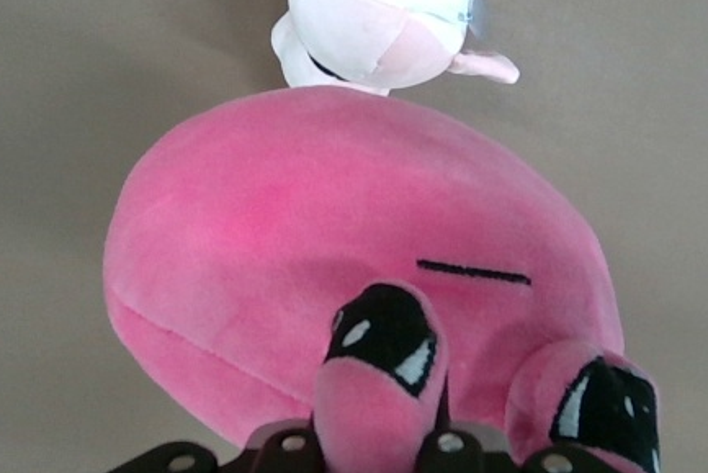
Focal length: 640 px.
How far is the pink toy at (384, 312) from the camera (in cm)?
18.9
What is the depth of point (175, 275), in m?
0.175
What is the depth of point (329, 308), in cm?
16.7
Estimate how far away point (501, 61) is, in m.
0.379
